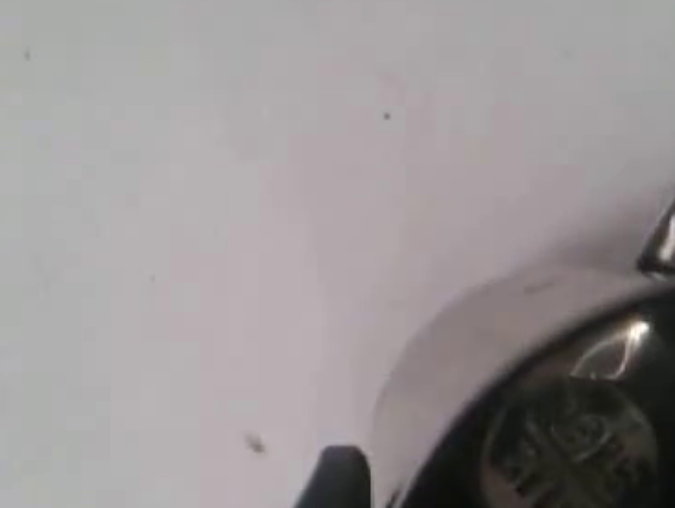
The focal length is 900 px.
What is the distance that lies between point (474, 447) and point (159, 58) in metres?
0.10

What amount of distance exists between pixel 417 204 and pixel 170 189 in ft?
0.16

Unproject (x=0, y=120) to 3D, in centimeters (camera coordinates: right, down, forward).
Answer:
(-6.2, -2.4, 17.1)

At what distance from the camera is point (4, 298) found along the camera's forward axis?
170 millimetres

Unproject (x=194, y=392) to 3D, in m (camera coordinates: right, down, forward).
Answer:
(-0.027, 0.027, 0.176)

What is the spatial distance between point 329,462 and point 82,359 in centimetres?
7.8

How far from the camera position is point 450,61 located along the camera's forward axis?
18.9 centimetres

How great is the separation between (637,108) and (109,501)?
13.6cm

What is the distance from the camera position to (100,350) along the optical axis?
17.3 cm

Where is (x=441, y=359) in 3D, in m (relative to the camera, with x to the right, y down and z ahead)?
(0.021, 0.021, 0.179)

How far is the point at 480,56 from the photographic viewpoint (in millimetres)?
190

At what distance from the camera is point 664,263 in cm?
19.3

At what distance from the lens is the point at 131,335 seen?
0.17 m

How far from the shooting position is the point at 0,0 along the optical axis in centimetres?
17.2

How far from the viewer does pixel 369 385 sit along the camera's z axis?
0.599 feet

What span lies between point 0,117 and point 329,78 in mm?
62

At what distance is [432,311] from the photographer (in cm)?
18.6
